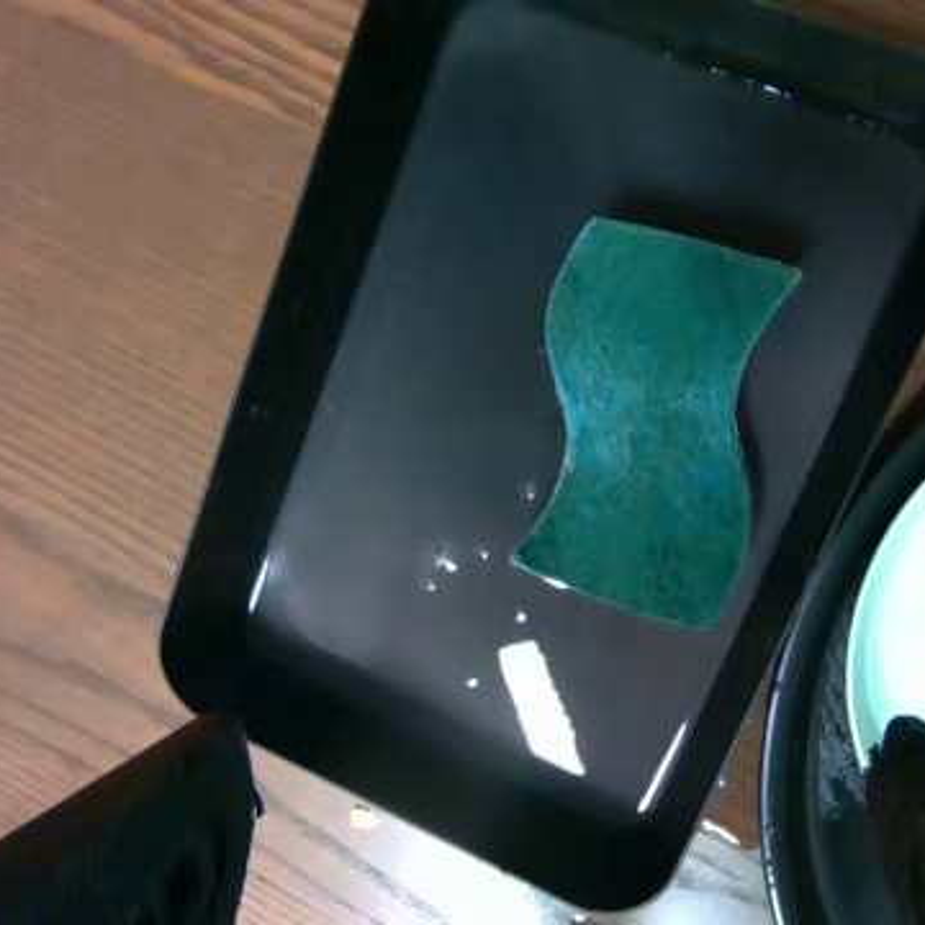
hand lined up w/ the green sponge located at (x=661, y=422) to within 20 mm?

no

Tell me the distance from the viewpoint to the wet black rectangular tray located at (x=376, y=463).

302 mm

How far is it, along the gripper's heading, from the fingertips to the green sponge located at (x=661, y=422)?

163 mm

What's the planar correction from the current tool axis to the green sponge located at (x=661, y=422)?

right by 31 mm, then down by 28 mm

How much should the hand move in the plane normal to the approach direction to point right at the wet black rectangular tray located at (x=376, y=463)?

left by 66 mm, then down by 61 mm

